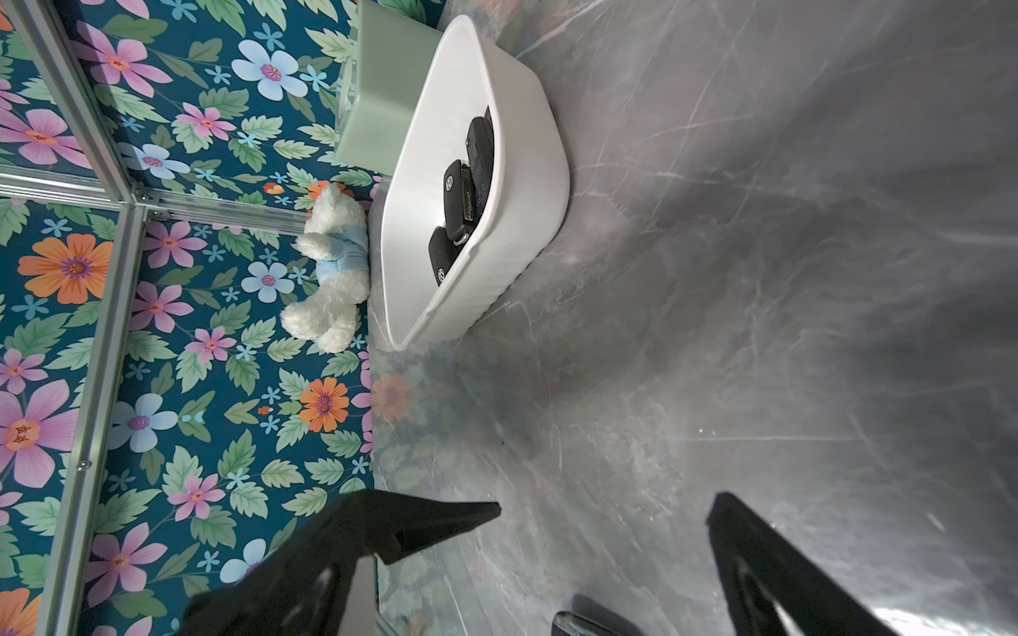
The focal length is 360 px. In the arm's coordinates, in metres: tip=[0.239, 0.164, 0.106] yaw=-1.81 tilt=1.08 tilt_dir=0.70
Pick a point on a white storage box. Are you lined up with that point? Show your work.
White storage box: pixel (529, 166)
Where the gripper would land, going straight down: (726, 451)
Offset right in the picture ≈ -0.078 m
Offset up in the picture ≈ 0.134 m
Picture right, in the arm's axes = (cos(yaw), sin(yaw)) = (cos(-1.81), sin(-1.81)) = (-0.237, -0.972)
Picture up, in the arm's axes = (-sin(yaw), cos(yaw)) = (0.972, -0.237)
Move = offset right × picture right + offset up × picture up = -0.078 × (-0.237, -0.972) + 0.134 × (0.972, -0.237) = (0.149, 0.044) m
Target = tip + move = (0.239, 0.164) + (0.149, 0.044) = (0.388, 0.208) m
Length of the move = √(0.149² + 0.044²) = 0.155 m
Lined up (within 0.02 m)? 0.155 ≥ 0.02, so no
